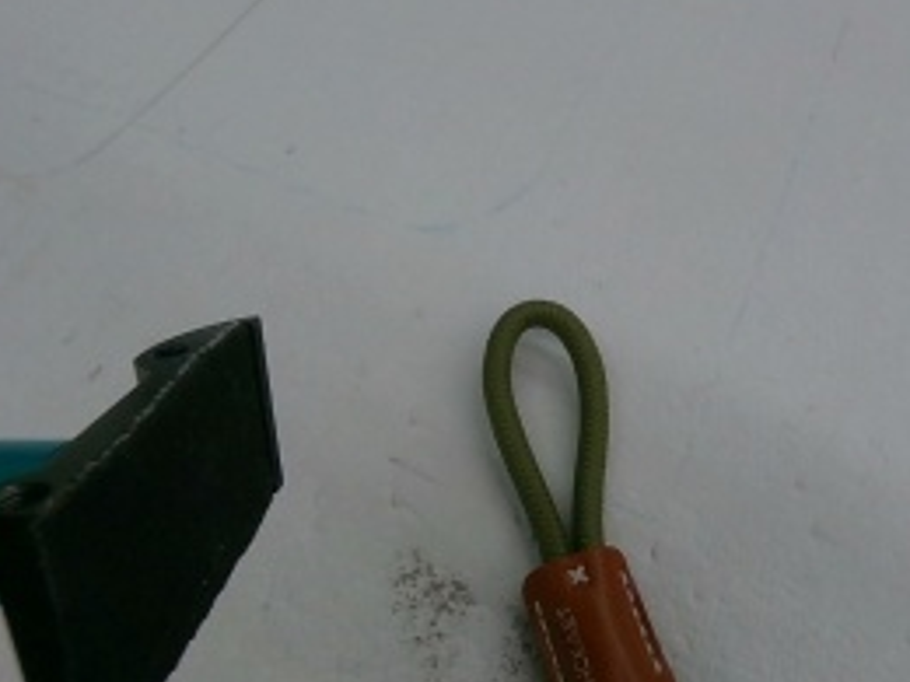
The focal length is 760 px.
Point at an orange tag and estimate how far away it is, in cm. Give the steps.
Location: (610, 680)
Endpoints: (544, 661), (650, 626)
Size in pixels = √((650 − 544)² + (661 − 626)²) = 112 px
True size ≈ 2.3 cm
Depth = focal length × true size / size in pixels = 760 × 2.3 / 112 = 15.6 cm
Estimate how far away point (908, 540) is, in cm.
18.0
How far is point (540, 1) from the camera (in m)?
0.279
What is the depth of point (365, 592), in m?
0.172
